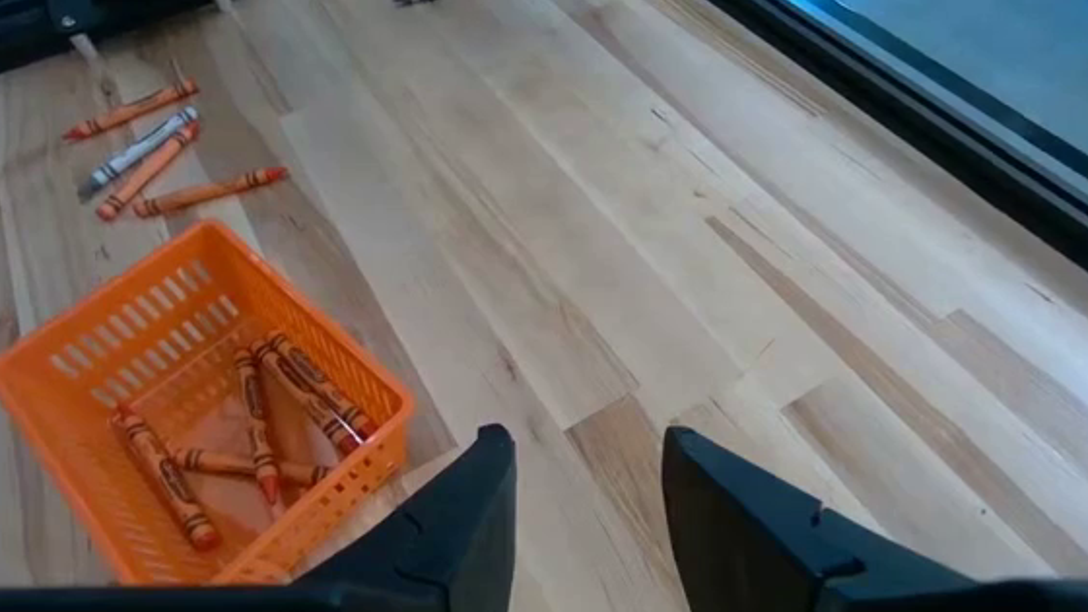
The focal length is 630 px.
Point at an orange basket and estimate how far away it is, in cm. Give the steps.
Position in the image: (41, 366)
Edges: (119, 277), (310, 555)
Size in pixels = √((310 - 119)² + (555 - 277)²) = 337 px
Physical size ≈ 15.1 cm
Depth = focal length × physical size / size in pixels = 630 × 15.1 / 337 = 28.2 cm
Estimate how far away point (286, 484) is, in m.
0.28
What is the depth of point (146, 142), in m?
0.41
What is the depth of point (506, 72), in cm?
43.4
